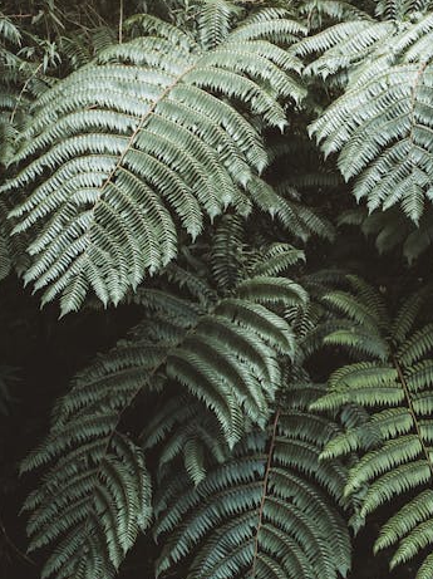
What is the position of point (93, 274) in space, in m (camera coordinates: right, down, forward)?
(-0.34, -0.04, 2.07)

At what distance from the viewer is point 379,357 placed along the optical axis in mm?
2443

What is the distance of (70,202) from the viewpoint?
2.16 metres

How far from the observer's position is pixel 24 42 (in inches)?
112

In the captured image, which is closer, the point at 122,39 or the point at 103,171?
the point at 103,171

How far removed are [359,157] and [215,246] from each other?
0.64 meters

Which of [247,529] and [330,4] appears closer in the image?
[247,529]

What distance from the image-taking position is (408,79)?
2.31 meters

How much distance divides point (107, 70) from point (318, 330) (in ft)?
3.70

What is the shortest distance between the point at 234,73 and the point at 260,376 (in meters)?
1.03

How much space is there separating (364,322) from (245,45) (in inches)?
41.8

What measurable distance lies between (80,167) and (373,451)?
1289 mm

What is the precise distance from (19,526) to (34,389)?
53 centimetres

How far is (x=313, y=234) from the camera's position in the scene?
2.94 meters

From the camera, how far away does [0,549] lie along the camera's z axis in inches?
108

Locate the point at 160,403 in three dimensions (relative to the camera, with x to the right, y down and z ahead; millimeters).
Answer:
(-202, 425, 2598)

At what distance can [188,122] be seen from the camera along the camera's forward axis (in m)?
2.32

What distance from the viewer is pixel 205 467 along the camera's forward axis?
7.71ft

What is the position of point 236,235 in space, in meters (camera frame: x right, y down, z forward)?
(0.08, -0.20, 2.65)

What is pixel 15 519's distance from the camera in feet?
9.17
